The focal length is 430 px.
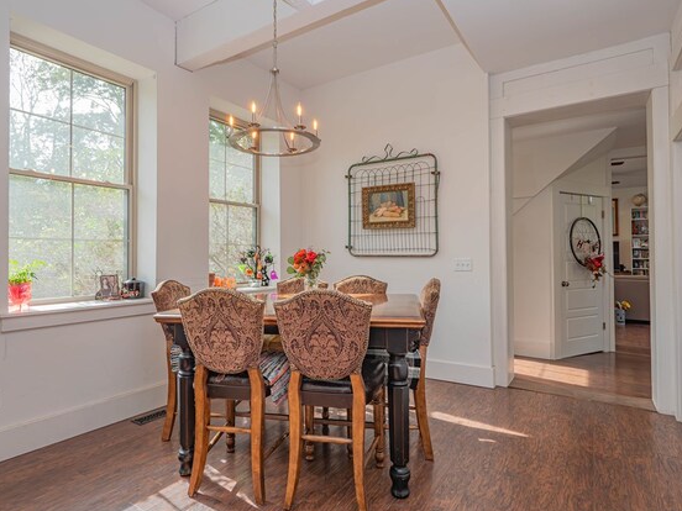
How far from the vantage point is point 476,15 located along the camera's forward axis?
9.43 feet

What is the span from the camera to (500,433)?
9.07ft

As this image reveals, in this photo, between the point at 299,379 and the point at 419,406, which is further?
the point at 419,406

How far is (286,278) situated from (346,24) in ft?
8.38

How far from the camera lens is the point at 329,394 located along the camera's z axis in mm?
1957

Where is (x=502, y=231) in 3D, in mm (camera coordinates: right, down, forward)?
(1404, -210, 3770)

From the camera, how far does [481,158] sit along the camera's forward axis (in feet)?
12.6

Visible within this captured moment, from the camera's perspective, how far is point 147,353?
10.6 ft

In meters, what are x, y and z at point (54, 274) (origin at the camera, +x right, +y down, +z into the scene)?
(-1.96, 0.13, 2.89)

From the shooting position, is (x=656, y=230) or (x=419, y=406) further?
(x=656, y=230)

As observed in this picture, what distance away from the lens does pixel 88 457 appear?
2.42 m

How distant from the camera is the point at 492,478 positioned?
221 centimetres

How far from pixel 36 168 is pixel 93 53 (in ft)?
2.97

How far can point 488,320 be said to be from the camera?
149 inches

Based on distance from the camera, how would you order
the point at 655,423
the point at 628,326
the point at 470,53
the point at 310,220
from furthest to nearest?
the point at 628,326 > the point at 310,220 > the point at 470,53 > the point at 655,423

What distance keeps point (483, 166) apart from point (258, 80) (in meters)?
2.37

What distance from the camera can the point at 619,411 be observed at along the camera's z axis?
126 inches

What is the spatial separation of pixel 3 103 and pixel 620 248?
10.1 m

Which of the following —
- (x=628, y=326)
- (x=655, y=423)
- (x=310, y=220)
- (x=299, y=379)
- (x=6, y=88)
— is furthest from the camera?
(x=628, y=326)

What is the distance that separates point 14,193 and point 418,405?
2818 mm

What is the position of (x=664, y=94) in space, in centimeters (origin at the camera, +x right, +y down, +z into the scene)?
(233, -116, 314)

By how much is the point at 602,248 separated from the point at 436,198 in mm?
2823

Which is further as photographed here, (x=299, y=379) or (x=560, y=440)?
(x=560, y=440)
